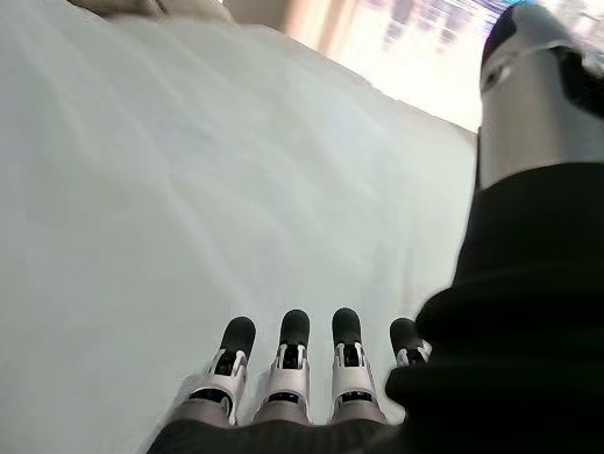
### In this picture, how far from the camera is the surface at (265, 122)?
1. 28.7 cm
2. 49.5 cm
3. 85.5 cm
2. 49.5 cm

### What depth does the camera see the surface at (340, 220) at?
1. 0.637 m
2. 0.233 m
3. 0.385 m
3. 0.385 m

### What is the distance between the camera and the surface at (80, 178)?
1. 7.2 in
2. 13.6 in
2. 13.6 in

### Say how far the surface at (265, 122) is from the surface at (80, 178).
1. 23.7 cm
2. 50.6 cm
1. 23.7 cm

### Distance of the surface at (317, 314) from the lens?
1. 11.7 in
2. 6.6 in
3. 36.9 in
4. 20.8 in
1. 11.7 in

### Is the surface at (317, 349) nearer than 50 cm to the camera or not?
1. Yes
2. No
1. Yes

